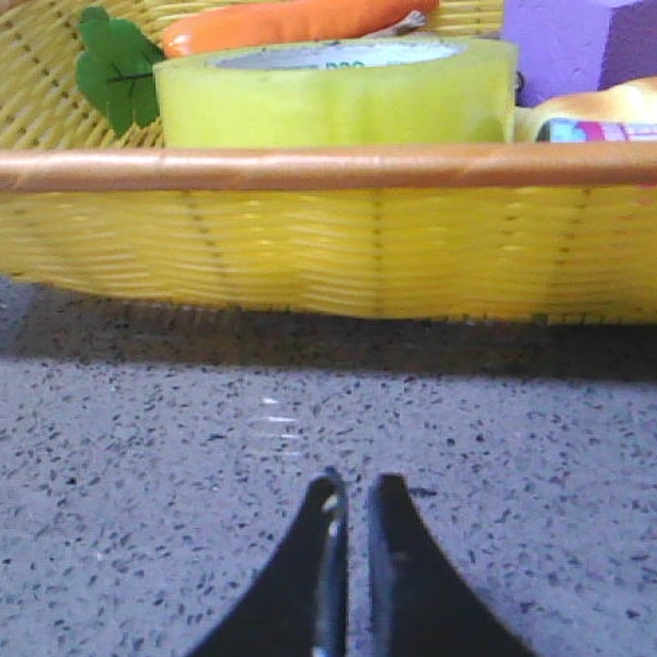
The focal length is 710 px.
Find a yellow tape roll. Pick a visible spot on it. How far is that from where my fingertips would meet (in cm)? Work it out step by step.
Where the fingertips would meet: at (351, 527), depth ≈ 11.7 cm
Yellow tape roll: at (333, 89), depth ≈ 18.3 cm
Ahead = object depth − fingertip depth = 18.3 − 11.7 = 6.6 cm
Right of the fingertips ≈ -0.4 cm
Down from the fingertips ≈ -9.5 cm
Total distance = √(ahead² + right² + down²) = √(6.6² + (-0.4)² + (-9.5)²) = 11.6 cm
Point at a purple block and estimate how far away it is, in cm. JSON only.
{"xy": [605, 37], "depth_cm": 26.6}
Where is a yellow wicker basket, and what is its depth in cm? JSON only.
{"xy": [343, 249], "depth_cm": 17.7}
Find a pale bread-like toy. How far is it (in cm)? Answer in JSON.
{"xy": [646, 98], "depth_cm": 23.7}
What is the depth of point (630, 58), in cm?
27.7
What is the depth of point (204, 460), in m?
0.181
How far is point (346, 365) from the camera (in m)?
0.208
